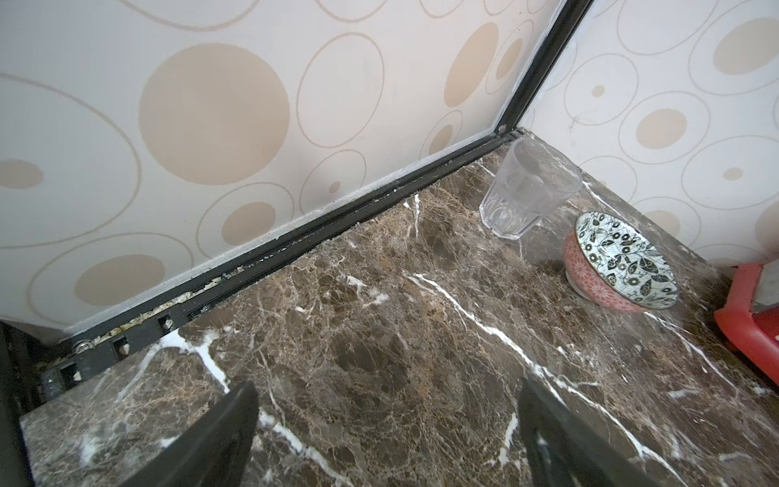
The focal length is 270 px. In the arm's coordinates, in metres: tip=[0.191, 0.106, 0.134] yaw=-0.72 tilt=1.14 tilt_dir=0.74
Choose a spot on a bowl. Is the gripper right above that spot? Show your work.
Bowl: pixel (618, 271)
Where the gripper would land: (341, 435)
Offset right in the image ≈ 0.322 m
Offset up in the image ≈ 0.162 m
Image right, in the arm's axes = (cos(yaw), sin(yaw)) = (cos(-0.72), sin(-0.72)) = (0.752, -0.659)
Image up, in the arm's axes = (-sin(yaw), cos(yaw)) = (0.659, 0.752)
Move = offset right × image right + offset up × image up = 0.322 × (0.752, -0.659) + 0.162 × (0.659, 0.752) = (0.349, -0.090) m
Target = tip + move = (0.191, 0.106) + (0.349, -0.090) = (0.540, 0.016) m
Length of the move = √(0.349² + (-0.090)²) = 0.360 m
Lined up (within 0.02 m)? 0.360 ≥ 0.02, so no
